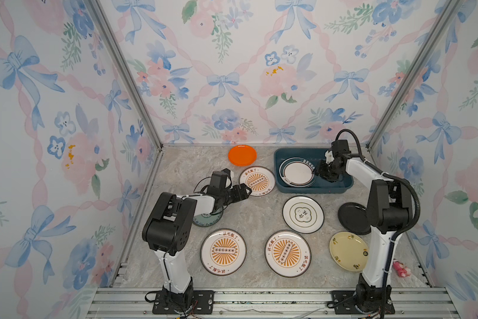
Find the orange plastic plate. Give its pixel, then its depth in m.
(240, 155), 1.183 m
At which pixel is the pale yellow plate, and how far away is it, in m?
(349, 251), 0.862 m
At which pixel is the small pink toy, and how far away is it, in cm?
(403, 271), 79.3 cm
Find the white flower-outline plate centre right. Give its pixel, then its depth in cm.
(301, 214), 96.3 cm
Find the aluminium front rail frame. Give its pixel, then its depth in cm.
(236, 311), 74.1 cm
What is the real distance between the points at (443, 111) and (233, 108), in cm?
83.9
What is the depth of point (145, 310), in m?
0.739
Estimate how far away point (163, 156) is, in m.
1.208
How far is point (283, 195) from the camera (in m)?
1.028
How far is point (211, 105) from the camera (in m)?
1.083
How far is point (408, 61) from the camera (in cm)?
91.2
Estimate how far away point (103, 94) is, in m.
0.821
